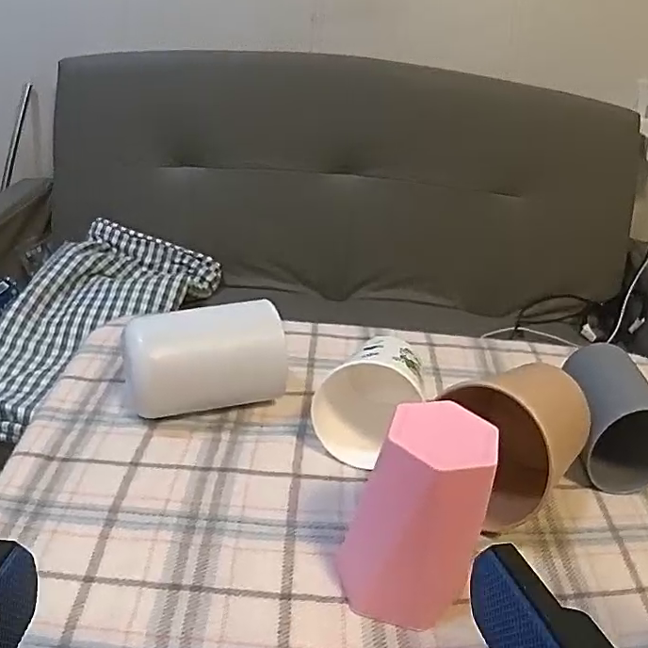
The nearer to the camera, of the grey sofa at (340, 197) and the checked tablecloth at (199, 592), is the checked tablecloth.
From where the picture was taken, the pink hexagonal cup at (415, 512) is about 8.9 inches away.
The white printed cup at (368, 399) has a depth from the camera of 13.6 inches.
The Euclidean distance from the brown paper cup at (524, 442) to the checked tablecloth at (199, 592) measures 9.2 inches.
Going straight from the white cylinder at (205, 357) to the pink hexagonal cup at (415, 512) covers 7.3 inches.
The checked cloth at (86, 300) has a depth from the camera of 34.7 inches.
